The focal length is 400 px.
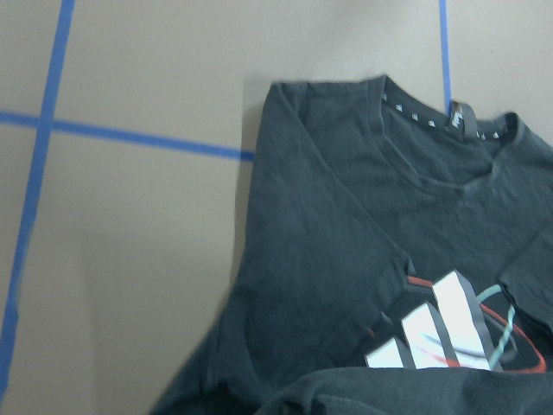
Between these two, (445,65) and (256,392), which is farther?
(445,65)

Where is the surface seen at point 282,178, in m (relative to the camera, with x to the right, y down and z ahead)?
(0.005, -0.029, 0.372)

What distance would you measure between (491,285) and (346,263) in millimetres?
175

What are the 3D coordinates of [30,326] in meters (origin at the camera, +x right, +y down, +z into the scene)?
(-0.180, 0.085, 0.293)

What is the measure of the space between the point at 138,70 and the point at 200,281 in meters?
0.19

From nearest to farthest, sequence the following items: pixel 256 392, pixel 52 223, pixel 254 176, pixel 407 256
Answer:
pixel 52 223 < pixel 256 392 < pixel 254 176 < pixel 407 256

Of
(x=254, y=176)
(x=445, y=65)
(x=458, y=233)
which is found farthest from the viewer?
(x=445, y=65)

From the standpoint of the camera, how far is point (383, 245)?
39.0 cm

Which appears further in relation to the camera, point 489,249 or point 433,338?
point 489,249

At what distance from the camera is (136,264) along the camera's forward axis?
324mm

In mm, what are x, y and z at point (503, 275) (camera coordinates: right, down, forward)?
(247, 71, 438)

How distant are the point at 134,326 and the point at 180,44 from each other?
25.0 cm

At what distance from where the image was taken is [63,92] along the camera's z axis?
32.9cm

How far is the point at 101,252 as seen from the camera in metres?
0.32

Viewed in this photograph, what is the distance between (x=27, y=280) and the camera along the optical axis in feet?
0.97

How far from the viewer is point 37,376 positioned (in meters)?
0.29

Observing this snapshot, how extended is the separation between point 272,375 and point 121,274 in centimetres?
14.9

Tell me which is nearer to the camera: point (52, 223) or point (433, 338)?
point (52, 223)

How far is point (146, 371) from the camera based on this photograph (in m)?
0.31

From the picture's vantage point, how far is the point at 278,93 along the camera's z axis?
382mm

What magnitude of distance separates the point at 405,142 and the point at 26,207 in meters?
0.36

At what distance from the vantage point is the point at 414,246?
40.1cm

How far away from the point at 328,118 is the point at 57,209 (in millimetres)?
256
